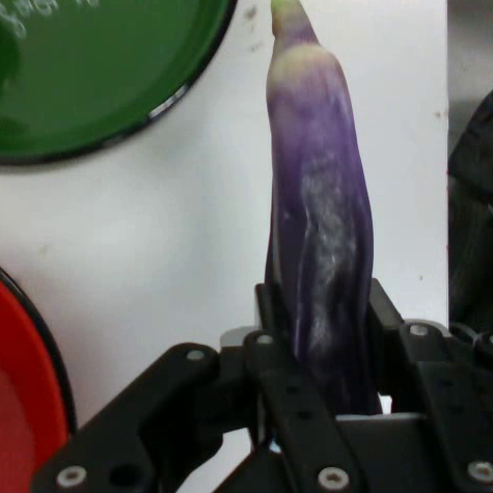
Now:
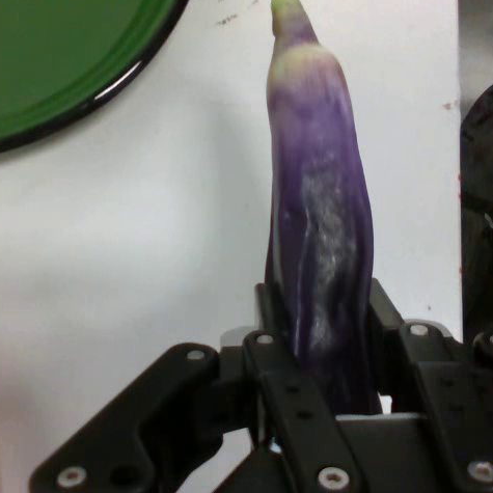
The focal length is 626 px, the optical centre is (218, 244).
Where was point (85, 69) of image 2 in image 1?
[141, 90]
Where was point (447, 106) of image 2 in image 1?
[438, 115]
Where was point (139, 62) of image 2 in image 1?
[184, 86]
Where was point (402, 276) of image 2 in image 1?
[400, 254]
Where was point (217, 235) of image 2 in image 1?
[249, 223]
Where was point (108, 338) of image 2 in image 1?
[164, 306]
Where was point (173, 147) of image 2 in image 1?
[213, 153]
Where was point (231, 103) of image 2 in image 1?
[260, 116]
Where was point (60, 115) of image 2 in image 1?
[123, 129]
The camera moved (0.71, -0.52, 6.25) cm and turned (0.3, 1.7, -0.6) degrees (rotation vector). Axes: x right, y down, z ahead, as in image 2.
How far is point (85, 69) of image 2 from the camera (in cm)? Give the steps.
In image 1: (141, 90)
Lens distortion: small
With the camera's turn undone = (141, 90) rotated by (-0.3, -1.7, 0.6) degrees = (124, 92)
Disparity in x = 124 - 85 = 39 px
Pixels from centre = 124 - 218 = -94 px
Depth = (focal length * move right - pixels from centre * move ahead) / disparity = (626 * 0.71 - (-94) * 6.25) / 39 = (444.46 - (-587.5)) / 39 = 1031.96 / 39 = 26.5 cm
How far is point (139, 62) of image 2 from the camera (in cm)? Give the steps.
In image 1: (184, 86)
Lens distortion: small
With the camera's turn undone = (184, 86) rotated by (-0.3, -1.7, 0.6) degrees = (167, 89)
Disparity in x = 167 - 139 = 28 px
Pixels from centre = 167 - 218 = -51 px
Depth = (focal length * move right - pixels from centre * move ahead) / disparity = (626 * 0.71 - (-51) * 6.25) / 28 = (444.46 - (-318.75)) / 28 = 763.21 / 28 = 27.3 cm
